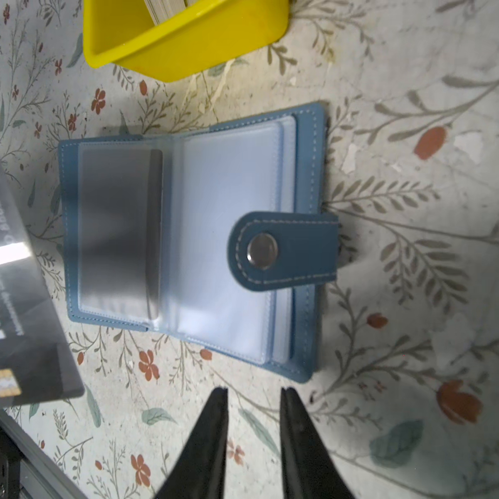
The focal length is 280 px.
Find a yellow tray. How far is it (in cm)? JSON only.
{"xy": [217, 30], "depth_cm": 10.8}
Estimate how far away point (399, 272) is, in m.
0.10
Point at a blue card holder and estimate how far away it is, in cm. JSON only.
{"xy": [242, 169], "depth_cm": 12.3}
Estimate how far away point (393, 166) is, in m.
0.10
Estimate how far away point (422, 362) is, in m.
0.10
